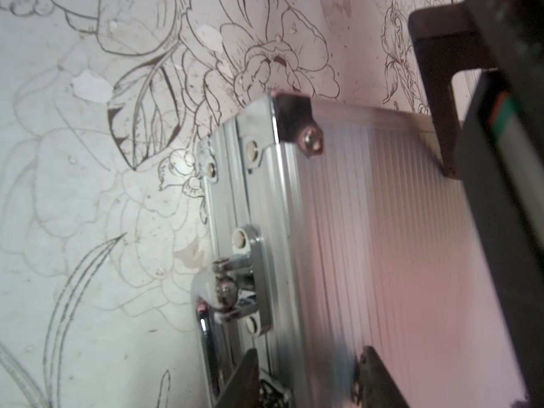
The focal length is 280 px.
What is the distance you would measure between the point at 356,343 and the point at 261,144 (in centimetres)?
6.8

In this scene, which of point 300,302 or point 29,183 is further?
point 29,183

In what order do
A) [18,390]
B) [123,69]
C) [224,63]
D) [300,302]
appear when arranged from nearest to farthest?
1. [300,302]
2. [18,390]
3. [123,69]
4. [224,63]

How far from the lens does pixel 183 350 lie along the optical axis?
12.5cm

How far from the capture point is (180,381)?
0.123 metres

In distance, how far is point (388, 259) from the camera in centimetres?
10.0

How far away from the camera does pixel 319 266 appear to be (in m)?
0.083

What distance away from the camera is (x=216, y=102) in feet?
0.464

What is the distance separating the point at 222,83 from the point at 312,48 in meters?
0.072

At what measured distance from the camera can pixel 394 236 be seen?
10.3 centimetres

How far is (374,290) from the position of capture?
9.5 centimetres

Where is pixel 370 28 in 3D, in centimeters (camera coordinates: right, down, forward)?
(7.8, -12.9, 21.1)

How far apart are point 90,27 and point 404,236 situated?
144mm

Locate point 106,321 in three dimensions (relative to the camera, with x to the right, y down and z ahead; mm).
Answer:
(-61, 41, 112)

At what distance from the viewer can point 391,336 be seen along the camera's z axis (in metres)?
0.099

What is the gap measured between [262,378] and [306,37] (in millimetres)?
176

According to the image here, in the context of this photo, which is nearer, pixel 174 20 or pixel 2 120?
pixel 2 120

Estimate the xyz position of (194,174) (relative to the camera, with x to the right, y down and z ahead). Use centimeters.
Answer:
(-3.5, -1.2, 13.3)

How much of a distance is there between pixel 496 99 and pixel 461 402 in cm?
15.2

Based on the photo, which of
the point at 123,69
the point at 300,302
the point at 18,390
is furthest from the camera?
the point at 123,69

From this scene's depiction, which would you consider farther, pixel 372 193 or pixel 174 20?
pixel 174 20

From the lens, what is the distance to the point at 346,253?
0.089 m

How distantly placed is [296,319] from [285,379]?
1.8 centimetres
